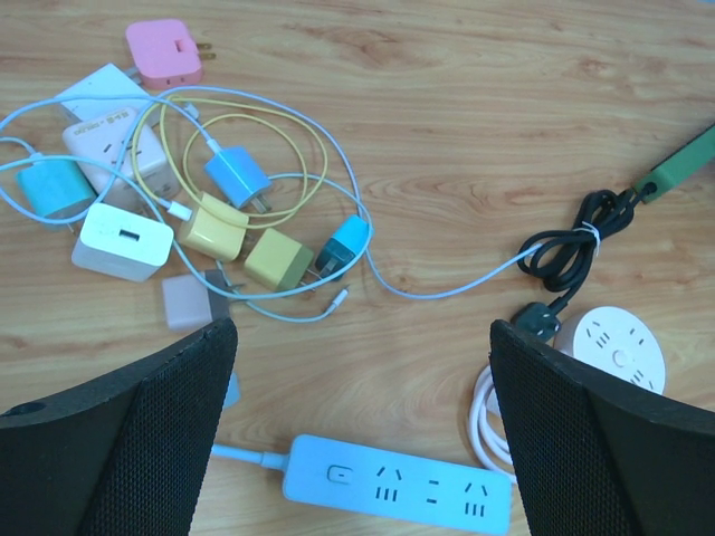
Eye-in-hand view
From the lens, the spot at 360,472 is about 12.2 in away.
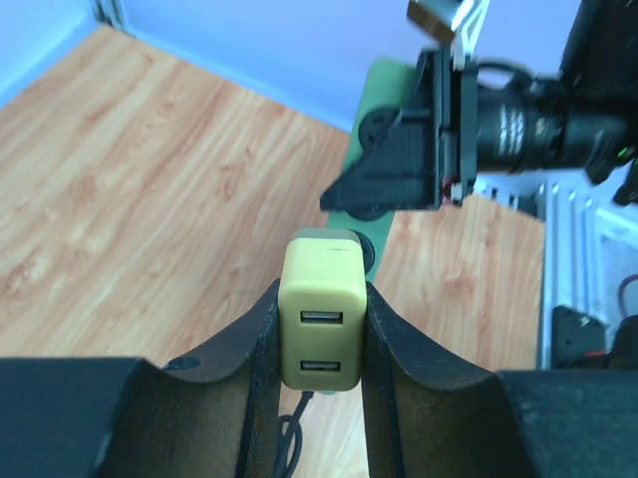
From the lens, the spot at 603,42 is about 8.1 in away.
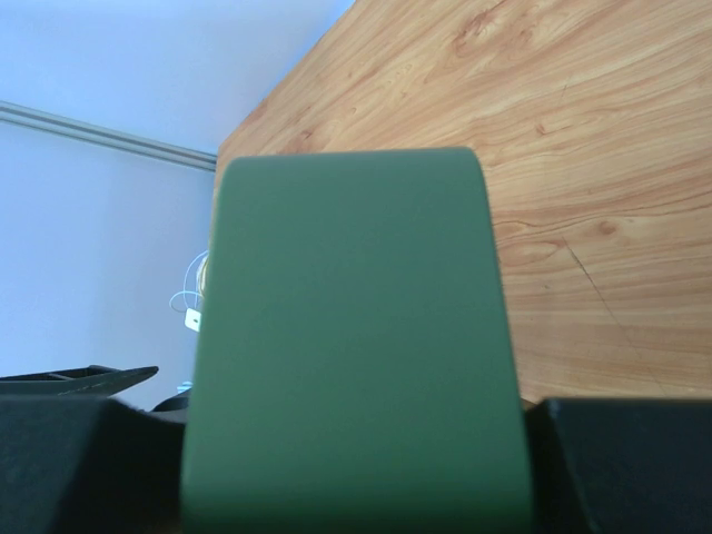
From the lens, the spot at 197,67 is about 26.9 in away.
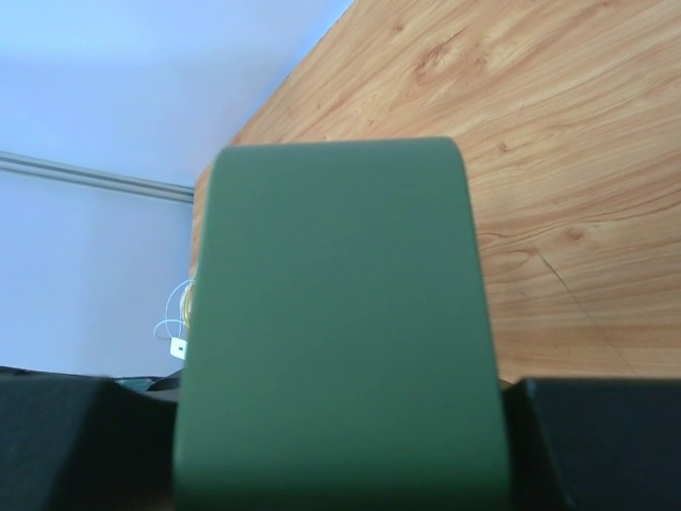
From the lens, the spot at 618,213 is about 8.9 in away.
